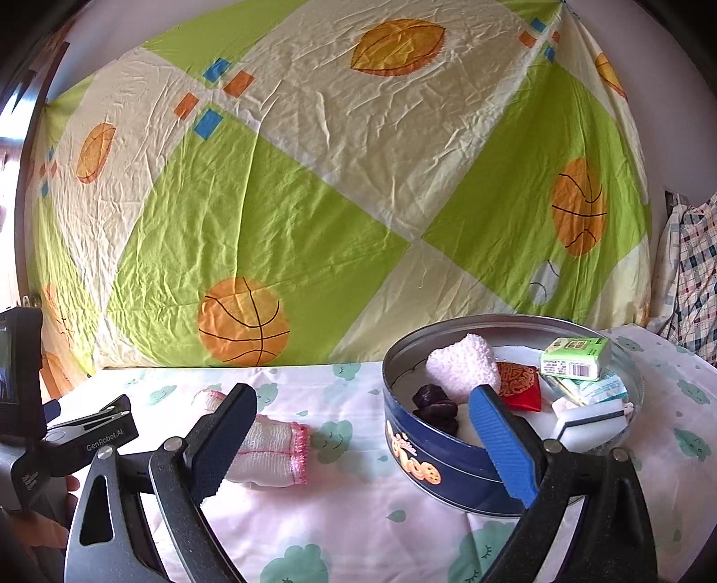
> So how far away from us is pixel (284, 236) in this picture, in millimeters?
321mm
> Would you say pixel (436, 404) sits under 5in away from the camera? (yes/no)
no
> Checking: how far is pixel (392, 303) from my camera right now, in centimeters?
37.5cm
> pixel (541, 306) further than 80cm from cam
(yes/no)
no
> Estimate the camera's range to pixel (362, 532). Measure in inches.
5.7in
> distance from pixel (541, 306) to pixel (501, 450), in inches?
14.9in
